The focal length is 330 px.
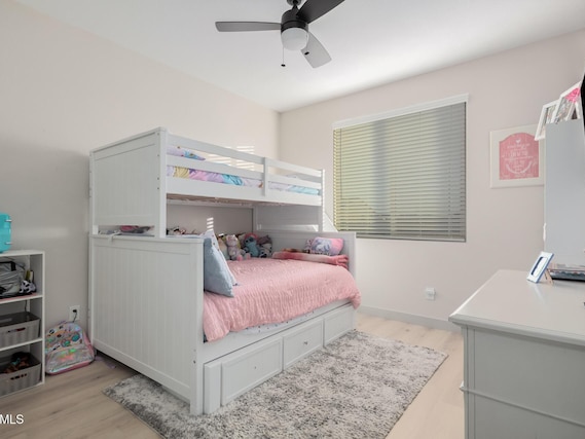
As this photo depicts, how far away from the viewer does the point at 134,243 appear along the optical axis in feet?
6.91

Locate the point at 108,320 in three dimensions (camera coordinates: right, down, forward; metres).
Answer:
(-1.35, 0.74, 2.32)

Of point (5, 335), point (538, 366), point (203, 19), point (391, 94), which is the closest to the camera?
point (538, 366)

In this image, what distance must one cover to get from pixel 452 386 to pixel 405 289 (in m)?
1.35

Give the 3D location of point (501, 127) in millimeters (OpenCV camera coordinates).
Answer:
(1824, -802, 2933)

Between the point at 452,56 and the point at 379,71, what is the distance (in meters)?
0.64

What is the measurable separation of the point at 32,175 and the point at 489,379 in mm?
2863

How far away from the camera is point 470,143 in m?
3.10

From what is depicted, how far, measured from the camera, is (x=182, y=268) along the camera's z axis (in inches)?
70.5

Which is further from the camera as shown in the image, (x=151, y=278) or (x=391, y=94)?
(x=391, y=94)

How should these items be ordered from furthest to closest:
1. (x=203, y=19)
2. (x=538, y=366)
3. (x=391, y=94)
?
(x=391, y=94), (x=203, y=19), (x=538, y=366)

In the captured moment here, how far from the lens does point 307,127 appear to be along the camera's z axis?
4230 millimetres

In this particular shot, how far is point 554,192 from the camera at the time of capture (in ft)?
6.80

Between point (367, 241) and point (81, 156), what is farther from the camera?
point (367, 241)

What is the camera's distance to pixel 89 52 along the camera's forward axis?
2.54 m

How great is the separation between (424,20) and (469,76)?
3.13 feet

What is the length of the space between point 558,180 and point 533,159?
84 centimetres

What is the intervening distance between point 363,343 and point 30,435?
2253mm

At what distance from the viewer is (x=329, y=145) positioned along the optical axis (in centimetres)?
403

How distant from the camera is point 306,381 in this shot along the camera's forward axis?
6.93 feet

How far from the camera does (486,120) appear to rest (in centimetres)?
301

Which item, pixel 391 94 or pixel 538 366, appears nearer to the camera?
pixel 538 366

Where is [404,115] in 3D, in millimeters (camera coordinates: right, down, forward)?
(1174, -1094, 3483)
